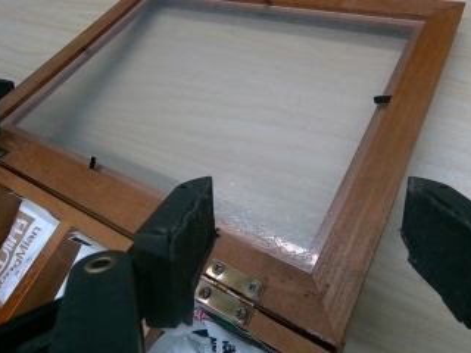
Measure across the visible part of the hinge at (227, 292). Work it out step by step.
Physical size ≈ 1.6 cm
Edge pixels: (217, 314), (239, 271)
Size in the image = sqrt((239 - 217)^2 + (314 - 271)^2) = 48 px
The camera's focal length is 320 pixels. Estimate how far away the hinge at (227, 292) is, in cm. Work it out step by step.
Depth = focal length * physical size / size in the image = 320 * 1.6 / 48 = 10.7 cm
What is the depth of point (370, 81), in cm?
19.4
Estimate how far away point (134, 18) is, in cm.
28.4
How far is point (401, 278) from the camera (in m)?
0.150
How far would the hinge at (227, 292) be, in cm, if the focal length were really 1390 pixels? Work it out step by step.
Depth = focal length * physical size / size in the image = 1390 * 1.6 / 48 = 46.3 cm
